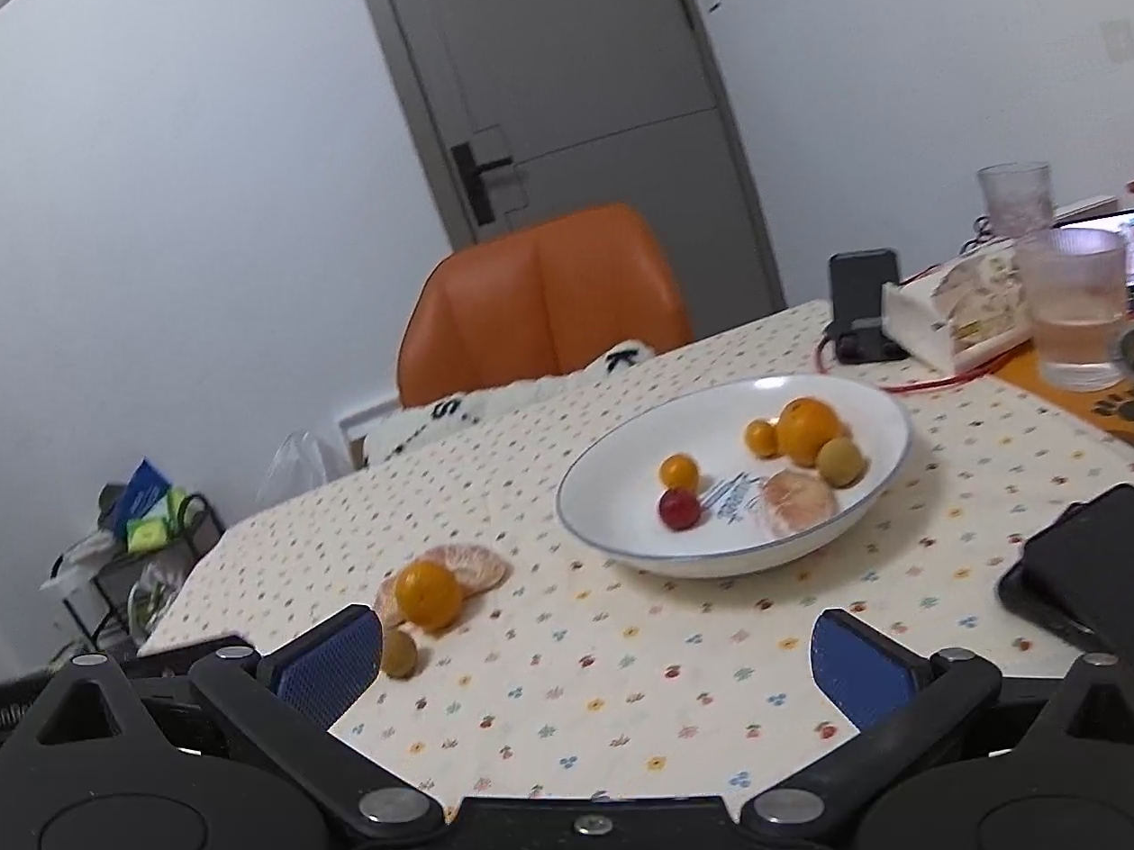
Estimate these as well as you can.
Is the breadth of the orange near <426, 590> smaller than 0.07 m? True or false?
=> true
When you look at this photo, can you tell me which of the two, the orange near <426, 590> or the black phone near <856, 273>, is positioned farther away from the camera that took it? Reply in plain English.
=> Of the orange near <426, 590> and the black phone near <856, 273>, the camera is farther from the black phone.
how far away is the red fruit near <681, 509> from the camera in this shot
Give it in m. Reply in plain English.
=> The z-distance from the camera to the red fruit near <681, 509> is 0.370 m.
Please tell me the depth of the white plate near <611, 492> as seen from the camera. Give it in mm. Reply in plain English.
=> The white plate near <611, 492> lies at roughly 413 mm from the camera.
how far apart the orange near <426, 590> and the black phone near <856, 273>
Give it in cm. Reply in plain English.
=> The segment joining the orange near <426, 590> and the black phone near <856, 273> has a length of 43.2 cm.
